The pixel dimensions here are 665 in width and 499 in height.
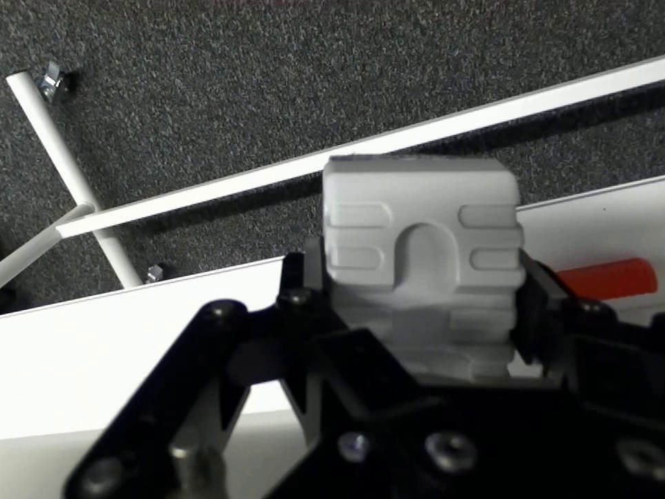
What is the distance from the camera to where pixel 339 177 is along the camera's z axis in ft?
0.503

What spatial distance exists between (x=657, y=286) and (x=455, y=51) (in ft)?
2.233

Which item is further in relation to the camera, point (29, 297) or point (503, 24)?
point (29, 297)

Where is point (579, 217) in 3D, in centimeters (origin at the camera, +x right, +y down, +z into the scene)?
(12.3, -1.6, 25.0)

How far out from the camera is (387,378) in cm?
9.6

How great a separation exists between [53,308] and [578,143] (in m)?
0.873

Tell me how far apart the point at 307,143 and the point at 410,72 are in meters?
0.225

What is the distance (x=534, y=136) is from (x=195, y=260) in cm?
74.3

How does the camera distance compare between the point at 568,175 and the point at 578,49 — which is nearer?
the point at 578,49

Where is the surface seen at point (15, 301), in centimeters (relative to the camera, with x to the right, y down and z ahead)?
(-85.7, 14.2, 121.3)

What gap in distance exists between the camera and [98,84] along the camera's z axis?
904 millimetres

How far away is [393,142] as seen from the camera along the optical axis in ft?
2.262

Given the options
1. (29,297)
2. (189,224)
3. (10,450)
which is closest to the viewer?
(10,450)

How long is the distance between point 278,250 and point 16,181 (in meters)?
0.627

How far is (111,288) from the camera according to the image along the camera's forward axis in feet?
3.782

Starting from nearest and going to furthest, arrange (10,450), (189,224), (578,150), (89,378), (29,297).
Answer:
(89,378) → (10,450) → (578,150) → (189,224) → (29,297)

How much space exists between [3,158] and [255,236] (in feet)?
1.956

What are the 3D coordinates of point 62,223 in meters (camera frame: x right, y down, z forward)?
(-0.501, -0.048, 0.840)

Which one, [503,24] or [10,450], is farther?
[503,24]

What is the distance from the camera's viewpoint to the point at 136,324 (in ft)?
1.014

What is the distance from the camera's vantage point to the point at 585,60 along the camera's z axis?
2.664ft

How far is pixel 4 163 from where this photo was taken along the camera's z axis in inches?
39.89

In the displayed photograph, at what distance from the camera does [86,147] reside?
97.3cm
